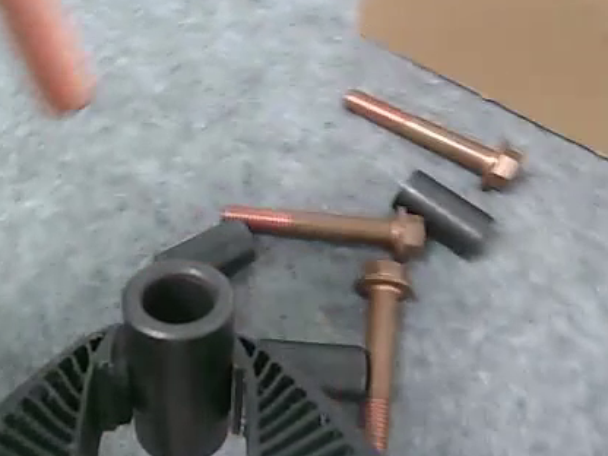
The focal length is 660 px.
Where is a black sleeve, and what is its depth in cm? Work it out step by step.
Position in the image: (176, 377)
Endpoints: (111, 361), (231, 361)
Size in pixels = 231 - 111 = 120 px
True size: about 2.2 cm
Distance from the camera = focal length * true size / size in pixels = 660 * 2.2 / 120 = 12.1 cm
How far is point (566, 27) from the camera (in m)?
0.241
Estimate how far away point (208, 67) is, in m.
0.300
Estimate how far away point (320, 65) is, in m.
0.301
